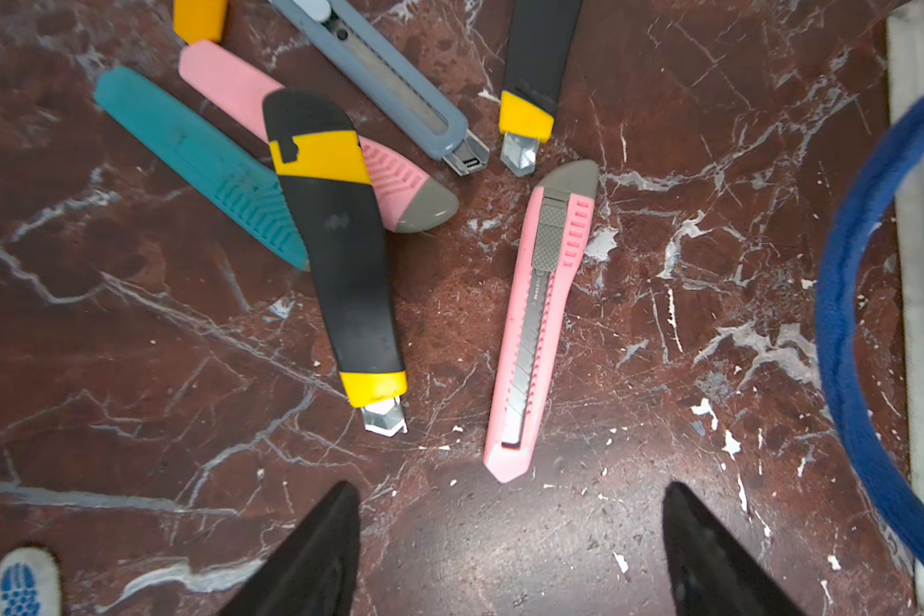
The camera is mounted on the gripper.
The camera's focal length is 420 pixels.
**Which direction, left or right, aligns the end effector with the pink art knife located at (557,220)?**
right

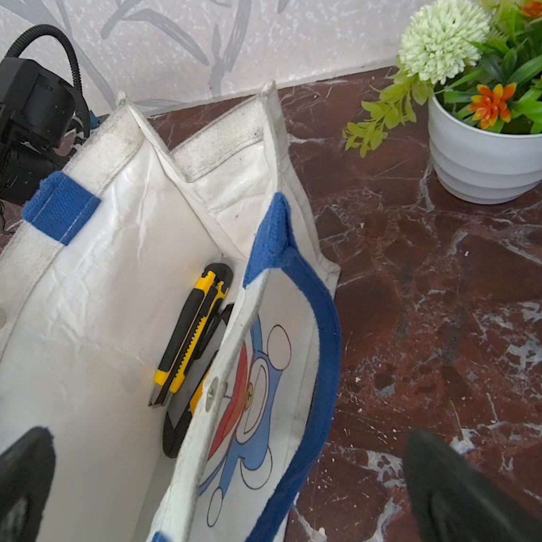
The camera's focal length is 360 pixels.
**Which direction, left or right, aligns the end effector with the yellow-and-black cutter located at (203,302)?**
left

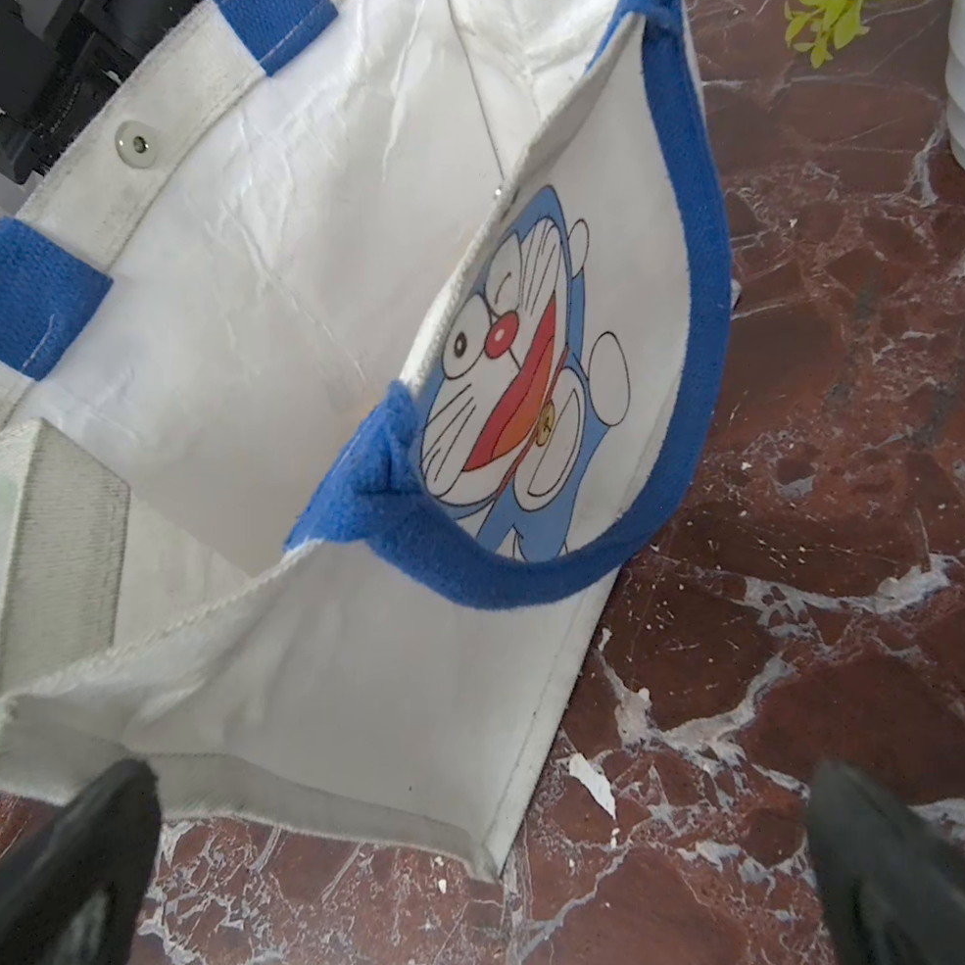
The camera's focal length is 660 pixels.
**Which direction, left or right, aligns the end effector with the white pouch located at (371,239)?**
left

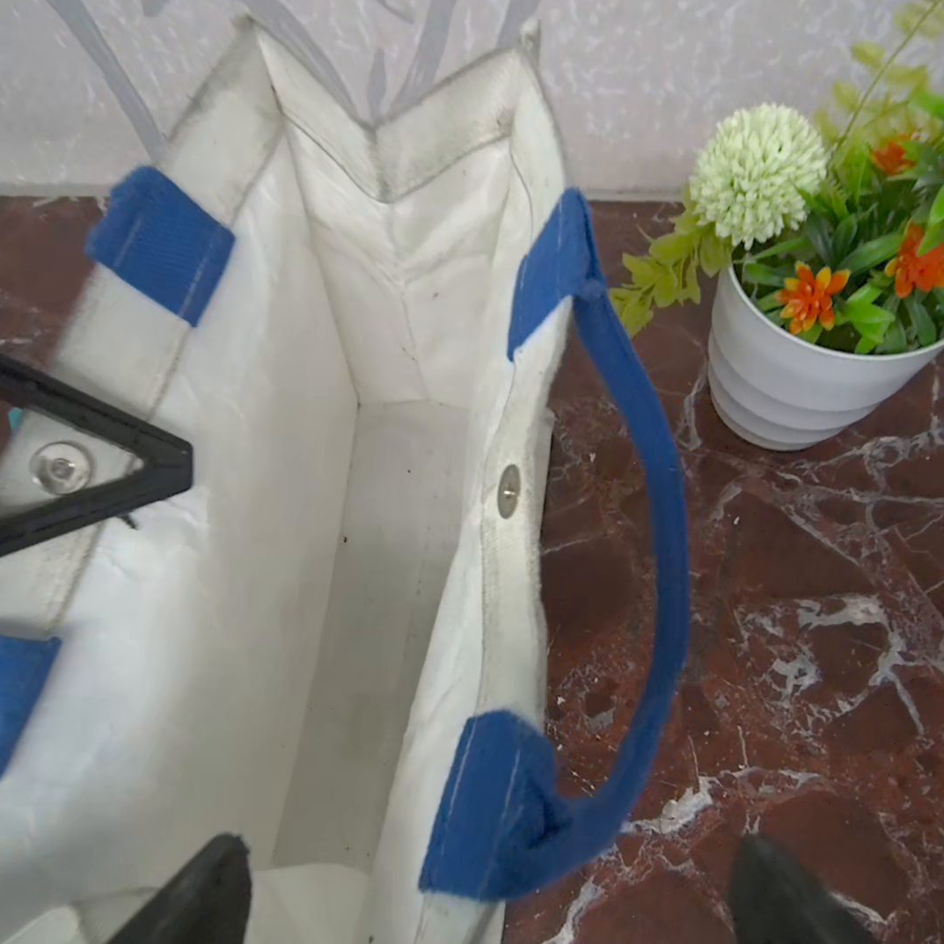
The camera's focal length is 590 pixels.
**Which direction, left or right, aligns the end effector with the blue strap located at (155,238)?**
left

